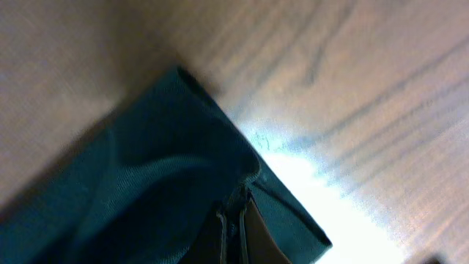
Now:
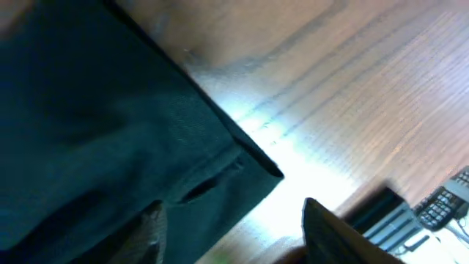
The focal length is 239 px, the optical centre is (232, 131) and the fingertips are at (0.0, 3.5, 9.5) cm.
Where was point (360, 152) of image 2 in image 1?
[407, 224]
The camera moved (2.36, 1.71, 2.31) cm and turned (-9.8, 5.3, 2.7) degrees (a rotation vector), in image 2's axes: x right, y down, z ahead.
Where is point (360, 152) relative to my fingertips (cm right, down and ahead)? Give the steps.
Match in image 1: (407, 224)
Lens distortion: small
Without the rotation = (407, 224) rotated by (9.8, -5.3, -2.7) degrees = (371, 169)
Disparity in y = 169 − 152 = 17 px
Pixels from centre = 169 − 131 = 38 px
Depth = (focal length × move down − pixels from centre × move ahead) / disparity = (239 × 1.71 − 38 × 2.31) / 17 = (408.69 − 87.78) / 17 = 320.91 / 17 = 18.9 cm
Right of the camera = (x − centre x) × depth / focal length = (360 − 232) × 18.9 / 239 = 10.1 cm
Down from the camera = (y − centre y) × depth / focal length = (152 − 131) × 18.9 / 239 = 1.7 cm
From the fingertips = (right, down, depth) − fingertips = (10.1, 1.7, 18.9) − (0.0, 3.5, 9.5) = (10.1, -1.8, 9.4) cm
If I closed now, would that point be between the fingertips? no
